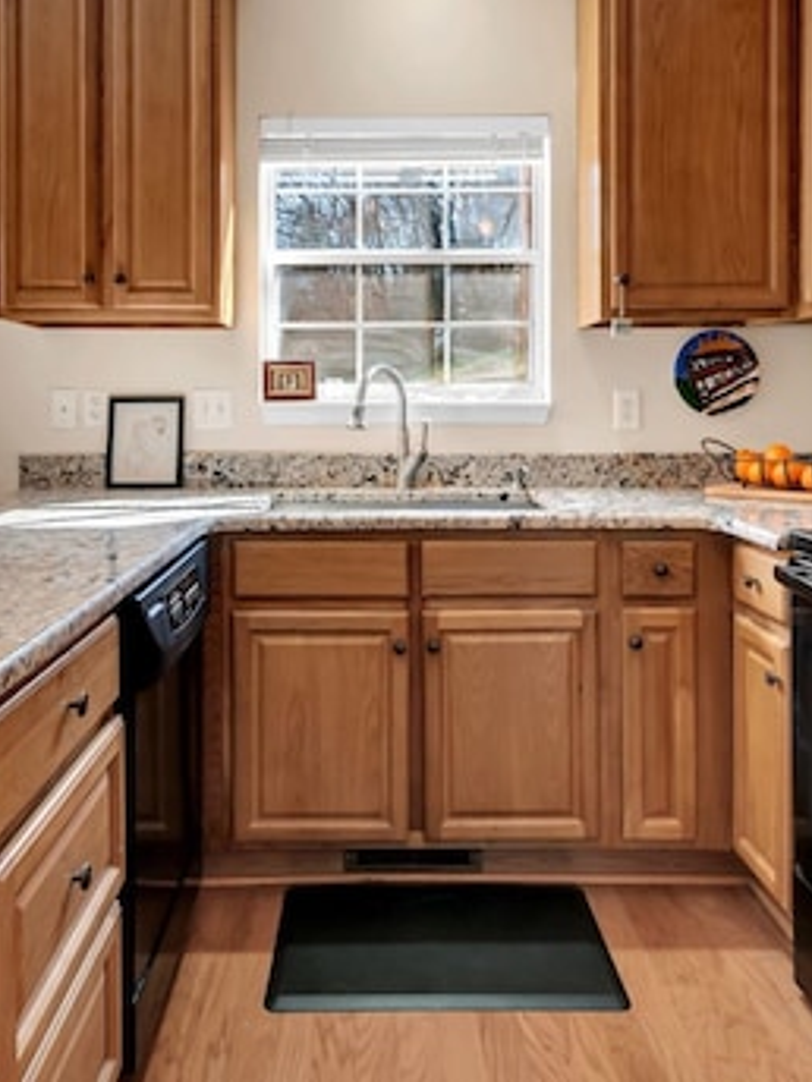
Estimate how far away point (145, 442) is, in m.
2.904
